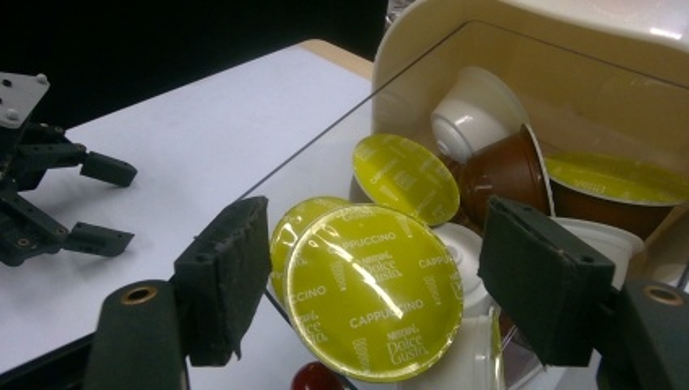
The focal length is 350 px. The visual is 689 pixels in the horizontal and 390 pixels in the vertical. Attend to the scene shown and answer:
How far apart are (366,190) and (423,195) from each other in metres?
0.03

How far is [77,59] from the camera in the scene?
0.48m

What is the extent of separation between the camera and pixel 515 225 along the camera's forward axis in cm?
8.1

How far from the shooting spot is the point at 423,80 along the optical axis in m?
0.17

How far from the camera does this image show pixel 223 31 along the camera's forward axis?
0.57 metres

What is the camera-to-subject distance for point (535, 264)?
0.07 m

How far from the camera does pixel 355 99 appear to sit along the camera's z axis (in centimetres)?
45.0

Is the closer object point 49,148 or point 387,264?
point 387,264

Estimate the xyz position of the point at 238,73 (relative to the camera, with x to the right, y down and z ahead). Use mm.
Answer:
(-145, -165, 482)

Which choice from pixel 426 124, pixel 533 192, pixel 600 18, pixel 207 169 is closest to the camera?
pixel 600 18

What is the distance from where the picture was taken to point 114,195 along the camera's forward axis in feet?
1.07

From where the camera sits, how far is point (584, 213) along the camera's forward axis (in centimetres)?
13.4

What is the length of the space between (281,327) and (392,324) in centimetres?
16.6

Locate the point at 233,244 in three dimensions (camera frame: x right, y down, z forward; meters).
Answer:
(-0.023, 0.010, 0.072)

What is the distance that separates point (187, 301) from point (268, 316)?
0.20 metres

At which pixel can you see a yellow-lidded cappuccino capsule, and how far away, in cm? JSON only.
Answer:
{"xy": [374, 303], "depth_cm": 10.1}

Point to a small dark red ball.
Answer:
(316,379)

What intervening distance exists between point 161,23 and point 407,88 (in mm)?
502

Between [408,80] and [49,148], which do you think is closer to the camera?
[408,80]
